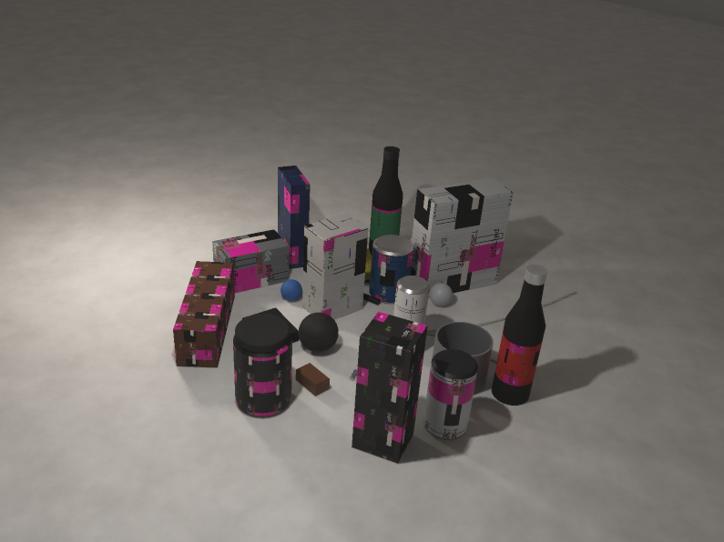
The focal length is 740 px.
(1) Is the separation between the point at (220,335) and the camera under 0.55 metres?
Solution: no
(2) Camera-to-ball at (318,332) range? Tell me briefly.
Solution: Its depth is about 1.20 metres.
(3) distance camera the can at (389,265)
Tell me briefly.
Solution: About 1.33 metres.
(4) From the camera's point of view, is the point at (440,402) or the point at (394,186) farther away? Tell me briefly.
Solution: The point at (394,186) is the farther one.
